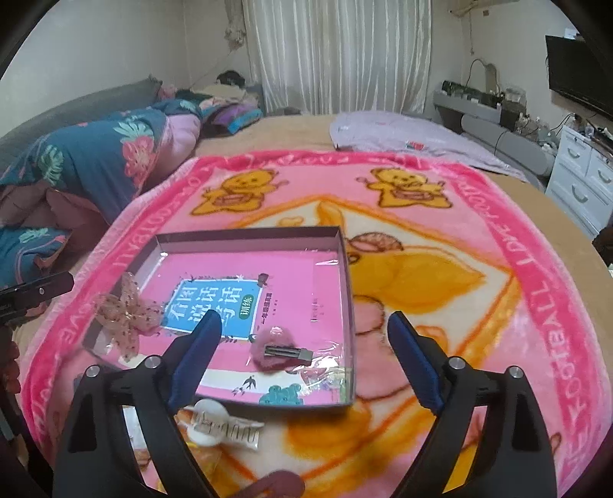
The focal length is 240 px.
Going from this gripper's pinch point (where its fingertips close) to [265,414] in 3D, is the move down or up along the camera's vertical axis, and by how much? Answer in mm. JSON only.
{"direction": "down", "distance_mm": 104}

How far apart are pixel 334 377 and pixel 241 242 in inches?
8.91

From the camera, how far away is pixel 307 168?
1.906ft

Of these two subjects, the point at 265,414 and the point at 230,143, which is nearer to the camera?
the point at 265,414

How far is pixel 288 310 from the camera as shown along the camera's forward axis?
253 mm

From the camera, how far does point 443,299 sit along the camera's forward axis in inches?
9.62

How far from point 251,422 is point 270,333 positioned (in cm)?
8.3

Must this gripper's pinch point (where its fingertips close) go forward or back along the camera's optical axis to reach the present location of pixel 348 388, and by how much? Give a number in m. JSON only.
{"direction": "forward", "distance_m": 0.032}

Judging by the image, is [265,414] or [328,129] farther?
[328,129]

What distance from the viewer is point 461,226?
352 millimetres

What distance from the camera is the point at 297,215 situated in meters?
0.41

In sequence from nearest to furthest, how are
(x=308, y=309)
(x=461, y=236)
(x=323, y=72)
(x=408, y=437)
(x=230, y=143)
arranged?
1. (x=408, y=437)
2. (x=308, y=309)
3. (x=461, y=236)
4. (x=230, y=143)
5. (x=323, y=72)

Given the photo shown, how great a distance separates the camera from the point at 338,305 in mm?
255

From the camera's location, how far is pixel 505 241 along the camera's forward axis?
1.010 feet

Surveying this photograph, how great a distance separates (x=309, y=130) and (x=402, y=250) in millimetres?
894

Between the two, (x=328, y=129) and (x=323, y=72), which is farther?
(x=323, y=72)

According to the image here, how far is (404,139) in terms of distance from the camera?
2.507 feet

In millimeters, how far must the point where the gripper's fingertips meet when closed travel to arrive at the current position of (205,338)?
58

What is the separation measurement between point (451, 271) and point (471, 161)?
1.975ft

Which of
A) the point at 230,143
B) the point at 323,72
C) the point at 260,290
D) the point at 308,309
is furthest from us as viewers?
the point at 323,72

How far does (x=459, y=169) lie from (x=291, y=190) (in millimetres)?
507

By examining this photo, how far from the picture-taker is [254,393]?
7.09 inches

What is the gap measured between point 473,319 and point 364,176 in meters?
0.41

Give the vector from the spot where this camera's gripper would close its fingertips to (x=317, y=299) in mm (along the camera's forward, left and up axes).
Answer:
(134, -14, -17)

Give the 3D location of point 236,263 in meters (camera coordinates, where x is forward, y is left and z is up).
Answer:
(0.323, 0.095, -0.016)

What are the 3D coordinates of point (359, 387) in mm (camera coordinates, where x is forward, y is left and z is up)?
(183, -50, -123)

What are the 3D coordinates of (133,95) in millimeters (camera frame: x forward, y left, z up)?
(1147, 1329, 1212)
